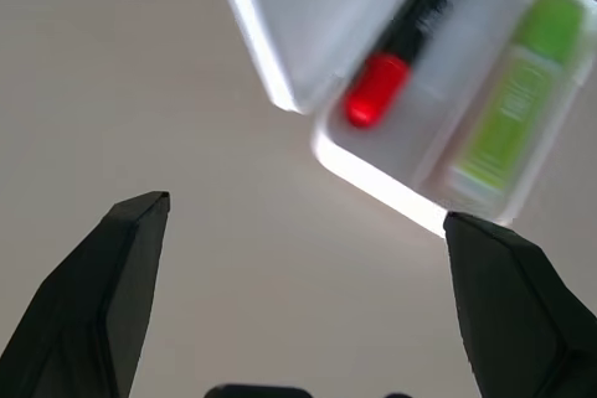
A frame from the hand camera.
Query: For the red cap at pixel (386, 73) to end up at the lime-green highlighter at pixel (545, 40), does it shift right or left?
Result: Right
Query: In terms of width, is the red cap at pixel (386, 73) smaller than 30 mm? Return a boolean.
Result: True
